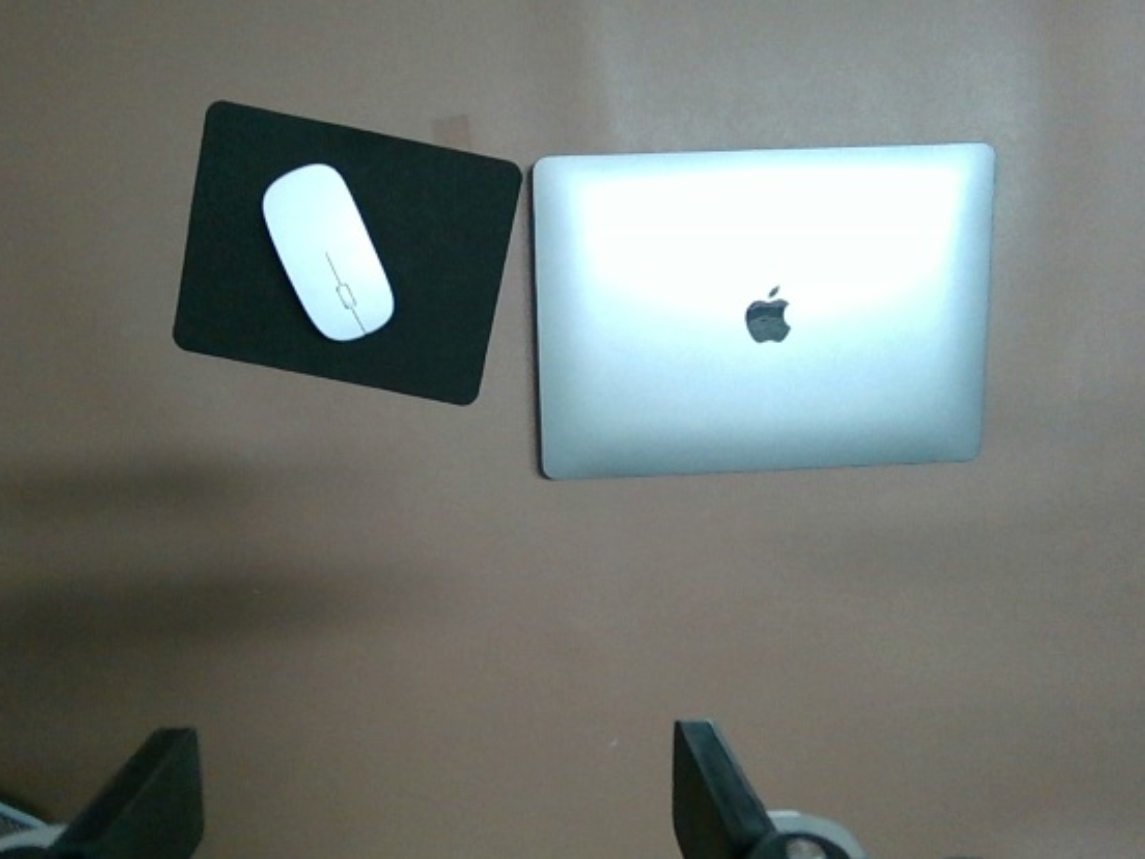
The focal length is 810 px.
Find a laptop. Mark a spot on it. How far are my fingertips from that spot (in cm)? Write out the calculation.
Where the fingertips would meet: pixel (441, 742), depth ≈ 16.4 cm
Laptop: pixel (768, 310), depth ≈ 53.0 cm
Ahead = object depth − fingertip depth = 53.0 − 16.4 = 36.6 cm
Right of the fingertips ≈ 19.3 cm
Down from the fingertips ≈ -14.7 cm
Total distance = √(ahead² + right² + down²) = √(36.6² + 19.3² + (-14.7)²) = 43.9 cm
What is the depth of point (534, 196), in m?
0.52
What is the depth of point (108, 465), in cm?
54.5
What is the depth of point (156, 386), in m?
0.54
